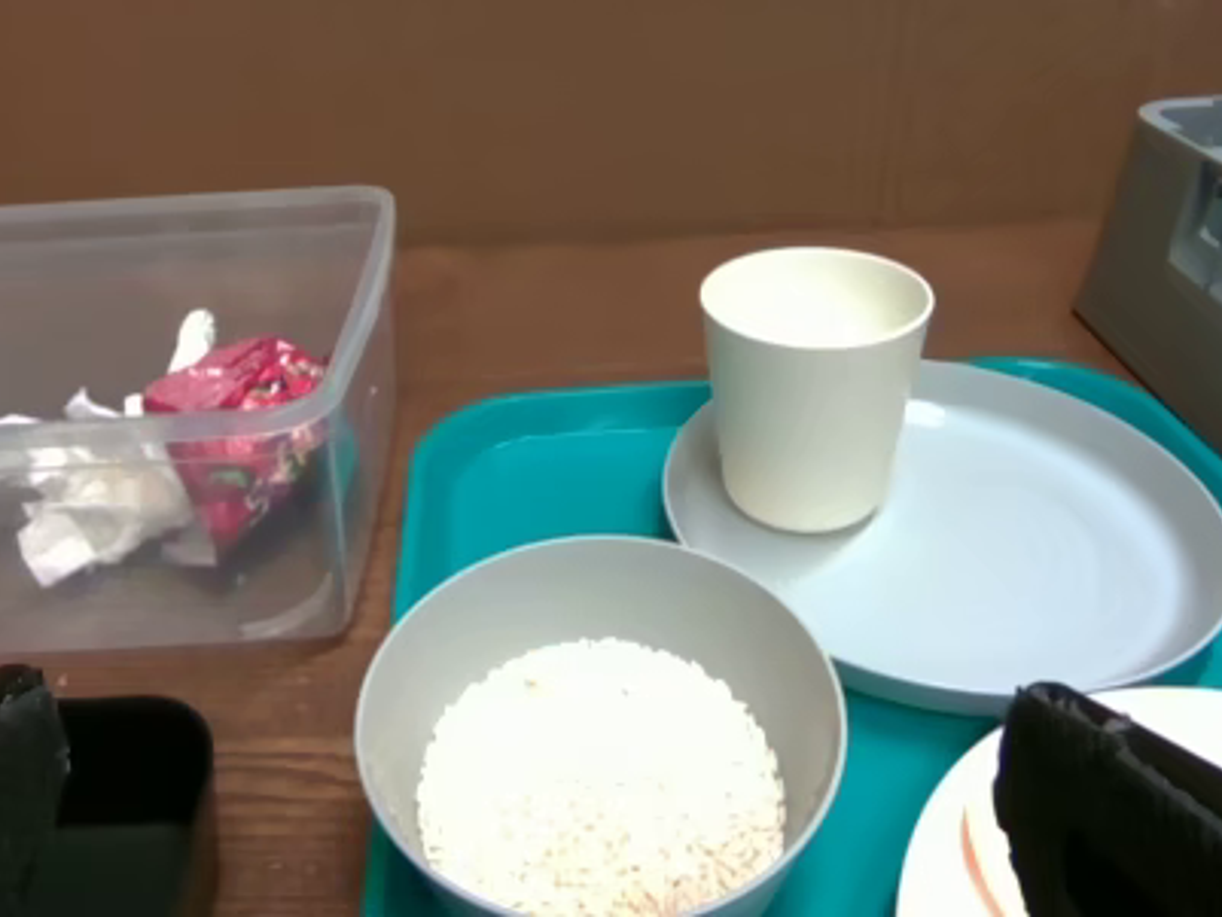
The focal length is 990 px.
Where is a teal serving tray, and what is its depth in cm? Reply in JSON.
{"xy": [540, 461], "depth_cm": 41.3}
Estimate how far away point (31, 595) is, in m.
0.32
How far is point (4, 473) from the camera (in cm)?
27.9
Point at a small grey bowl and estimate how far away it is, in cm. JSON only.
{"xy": [586, 586], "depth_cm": 30.0}
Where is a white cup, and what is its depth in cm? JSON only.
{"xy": [818, 309], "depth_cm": 35.9}
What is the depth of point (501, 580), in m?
0.29
